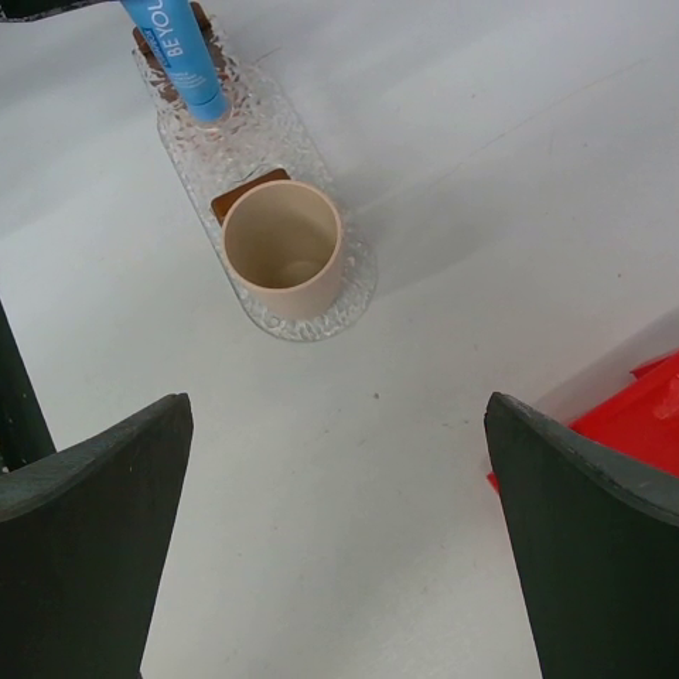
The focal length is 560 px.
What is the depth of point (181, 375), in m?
0.450
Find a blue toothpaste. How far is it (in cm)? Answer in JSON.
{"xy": [167, 21], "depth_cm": 32.9}
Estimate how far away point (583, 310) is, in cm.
43.8
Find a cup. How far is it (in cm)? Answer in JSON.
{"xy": [283, 232], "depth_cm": 41.2}
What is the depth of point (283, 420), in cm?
43.5
